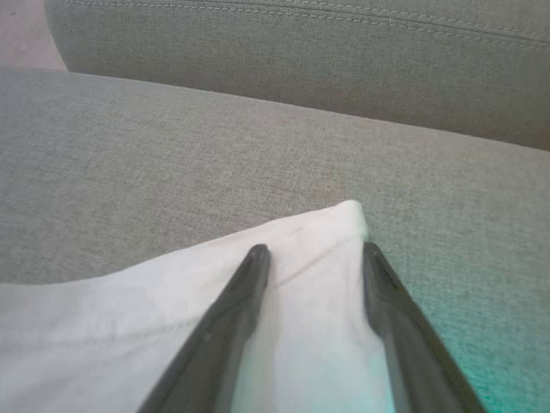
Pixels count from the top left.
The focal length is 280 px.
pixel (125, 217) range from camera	115 millimetres
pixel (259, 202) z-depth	111 millimetres
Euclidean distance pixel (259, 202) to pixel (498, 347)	93 millimetres
